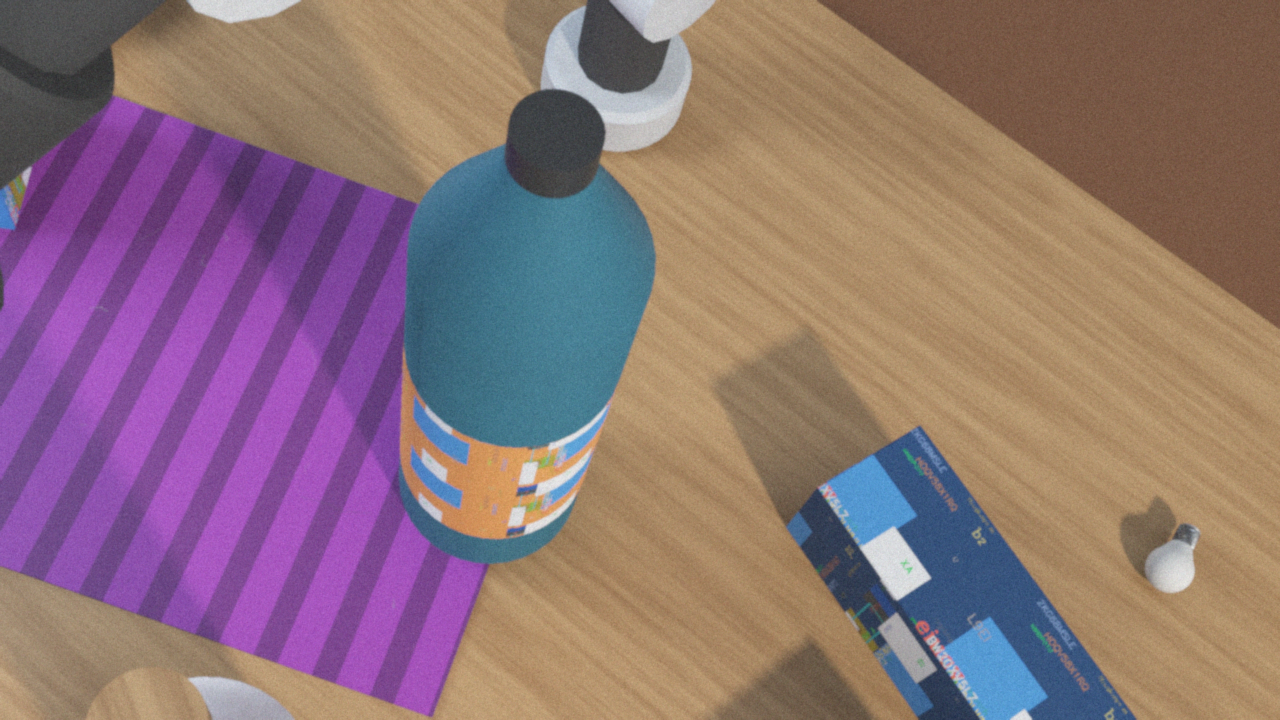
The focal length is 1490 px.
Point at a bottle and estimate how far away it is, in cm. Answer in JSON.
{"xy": [517, 331], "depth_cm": 49.7}
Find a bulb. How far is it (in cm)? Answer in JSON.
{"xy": [1173, 561], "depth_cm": 75.0}
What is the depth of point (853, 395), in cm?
78.7
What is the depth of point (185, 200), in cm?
76.9
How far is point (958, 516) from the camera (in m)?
0.70
